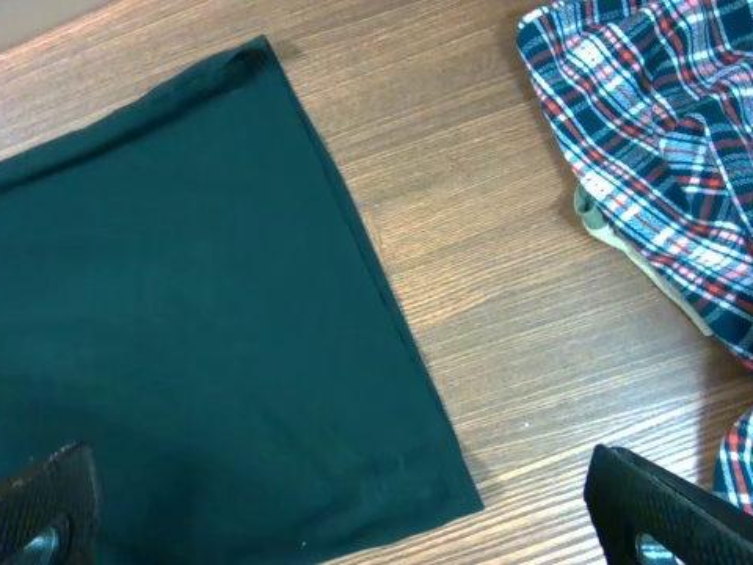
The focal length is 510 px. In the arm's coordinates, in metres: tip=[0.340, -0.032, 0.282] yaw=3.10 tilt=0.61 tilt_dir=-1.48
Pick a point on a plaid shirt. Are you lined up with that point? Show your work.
Plaid shirt: pixel (698, 91)
Where the gripper would land, going straight down: (390, 397)
Gap right in the picture ≈ 0.222 m
Gap up in the picture ≈ 0.218 m
Picture right, in the arm's axes = (cos(yaw), sin(yaw)) = (cos(3.10), sin(3.10)) = (-0.999, 0.042)
Picture up, in the arm's axes = (-sin(yaw), cos(yaw)) = (-0.042, -0.999)
Move = gap right × picture right + gap up × picture up = 0.222 × (-0.999, 0.042) + 0.218 × (-0.042, -0.999) = (-0.231, -0.208) m
New position = tip + move = (0.340, -0.032) + (-0.231, -0.208) = (0.109, -0.240) m
Length of the move = √((-0.231)² + (-0.208)²) = 0.311 m
Lined up (within 0.02 m)? 0.311 ≥ 0.02, so no
